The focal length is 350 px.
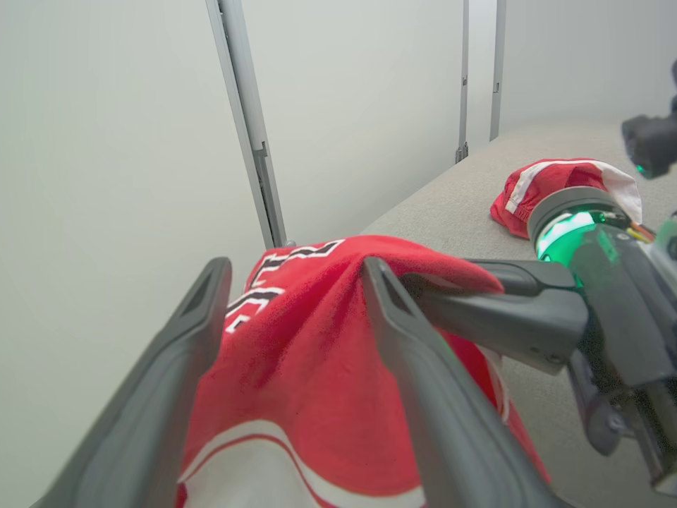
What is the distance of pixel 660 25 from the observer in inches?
39.23

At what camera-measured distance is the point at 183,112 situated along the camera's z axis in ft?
1.918

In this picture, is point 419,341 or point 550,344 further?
point 550,344

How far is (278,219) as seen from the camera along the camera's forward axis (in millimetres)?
832

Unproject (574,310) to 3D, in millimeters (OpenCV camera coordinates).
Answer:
(75, 18, 116)

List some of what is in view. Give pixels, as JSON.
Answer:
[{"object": "striped garment", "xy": [549, 187]}]

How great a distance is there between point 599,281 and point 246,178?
69.3 centimetres

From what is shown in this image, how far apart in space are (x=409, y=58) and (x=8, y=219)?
3.670 ft

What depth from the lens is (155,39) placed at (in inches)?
20.39

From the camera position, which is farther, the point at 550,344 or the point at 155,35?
the point at 155,35

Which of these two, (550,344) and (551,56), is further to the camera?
(551,56)

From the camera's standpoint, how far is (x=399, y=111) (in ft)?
3.689

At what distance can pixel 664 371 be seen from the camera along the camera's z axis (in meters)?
0.092

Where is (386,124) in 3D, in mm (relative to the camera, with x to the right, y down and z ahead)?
(151, -408, 1086)

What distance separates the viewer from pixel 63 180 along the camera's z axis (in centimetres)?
46.5

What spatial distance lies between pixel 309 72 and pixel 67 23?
495 mm

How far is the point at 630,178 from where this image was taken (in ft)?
1.494

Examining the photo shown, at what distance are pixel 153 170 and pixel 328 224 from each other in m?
0.519
